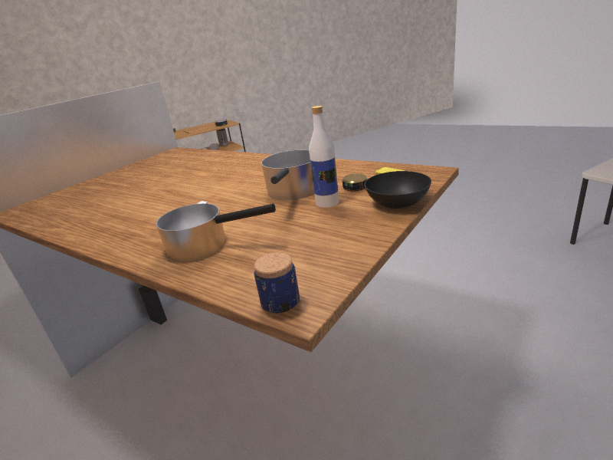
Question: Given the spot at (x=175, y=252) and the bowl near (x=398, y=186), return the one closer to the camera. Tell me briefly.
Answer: The closer one is the spot at (x=175, y=252).

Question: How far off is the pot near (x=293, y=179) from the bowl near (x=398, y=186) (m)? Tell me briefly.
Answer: That's roughly 0.34 metres.

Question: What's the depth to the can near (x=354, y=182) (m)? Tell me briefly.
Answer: That's 1.31 metres.

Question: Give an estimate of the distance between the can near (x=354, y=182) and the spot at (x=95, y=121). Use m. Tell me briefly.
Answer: Just about 1.33 metres.

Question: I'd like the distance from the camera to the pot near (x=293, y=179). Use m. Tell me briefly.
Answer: Somewhere near 1.29 metres.

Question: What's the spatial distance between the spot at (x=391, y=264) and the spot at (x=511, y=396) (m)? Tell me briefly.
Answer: About 1.07 metres, straight-line.

